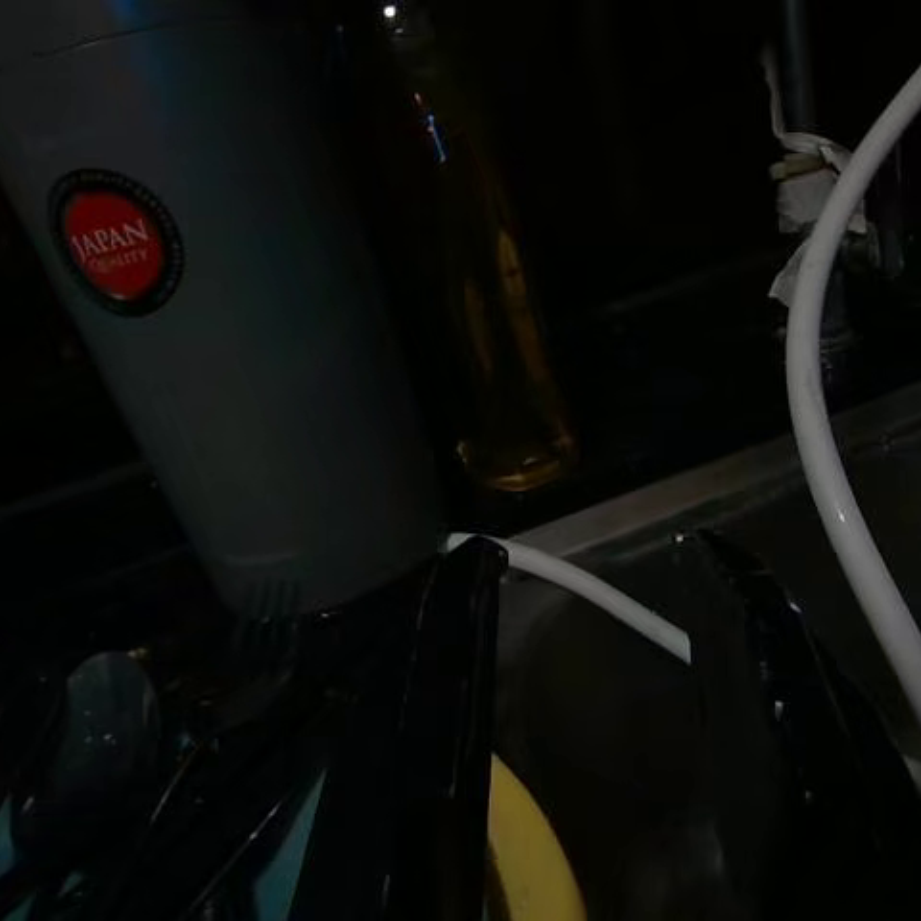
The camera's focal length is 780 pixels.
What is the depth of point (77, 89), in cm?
23.9
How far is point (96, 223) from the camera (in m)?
0.25
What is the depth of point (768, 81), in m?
0.41
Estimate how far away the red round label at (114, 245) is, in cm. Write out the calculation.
Physical size ≈ 3.5 cm
Edges: (114, 190), (114, 298)
Apparent size = 298 - 190 = 108 px
Depth = focal length × physical size / apparent size = 780 × 3.5 / 108 = 25.3 cm
